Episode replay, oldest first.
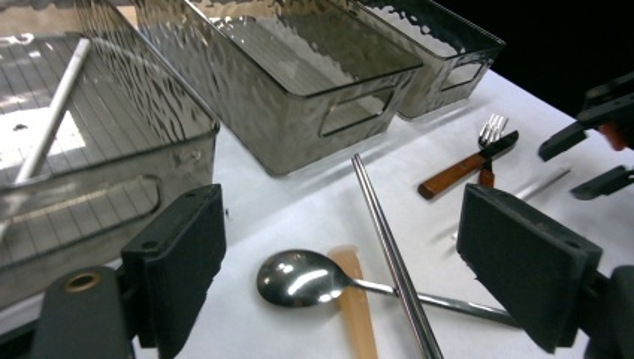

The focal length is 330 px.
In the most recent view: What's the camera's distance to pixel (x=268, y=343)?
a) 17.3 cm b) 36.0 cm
a) 17.3 cm

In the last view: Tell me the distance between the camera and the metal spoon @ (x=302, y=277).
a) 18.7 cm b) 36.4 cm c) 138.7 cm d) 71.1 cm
a) 18.7 cm

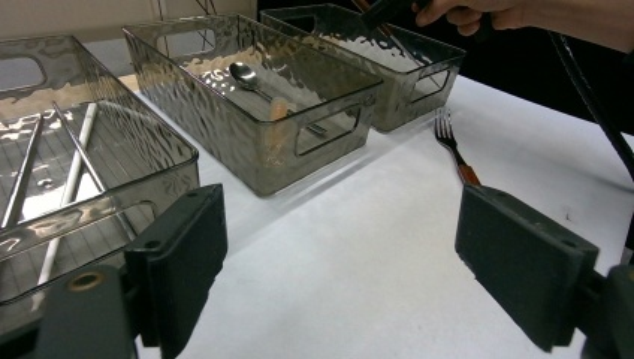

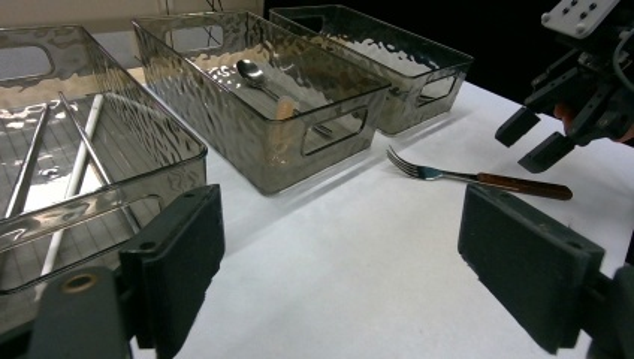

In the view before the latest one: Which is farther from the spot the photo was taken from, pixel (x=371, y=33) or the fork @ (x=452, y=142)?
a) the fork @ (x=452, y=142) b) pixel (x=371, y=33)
b) pixel (x=371, y=33)

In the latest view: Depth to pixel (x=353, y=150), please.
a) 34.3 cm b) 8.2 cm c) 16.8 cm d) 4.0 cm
a) 34.3 cm

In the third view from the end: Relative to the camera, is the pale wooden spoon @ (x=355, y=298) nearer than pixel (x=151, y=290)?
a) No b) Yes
a) No

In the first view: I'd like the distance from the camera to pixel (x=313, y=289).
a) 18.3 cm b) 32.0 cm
a) 18.3 cm

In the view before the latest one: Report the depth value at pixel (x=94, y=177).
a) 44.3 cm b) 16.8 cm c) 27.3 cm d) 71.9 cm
c) 27.3 cm

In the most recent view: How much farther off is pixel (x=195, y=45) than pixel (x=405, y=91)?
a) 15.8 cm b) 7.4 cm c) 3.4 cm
b) 7.4 cm

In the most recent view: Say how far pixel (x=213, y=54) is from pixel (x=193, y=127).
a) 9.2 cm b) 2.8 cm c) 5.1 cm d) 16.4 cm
d) 16.4 cm

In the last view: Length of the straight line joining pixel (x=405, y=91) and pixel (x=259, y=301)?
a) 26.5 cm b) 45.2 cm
a) 26.5 cm

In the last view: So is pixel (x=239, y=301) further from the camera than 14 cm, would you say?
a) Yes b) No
a) Yes

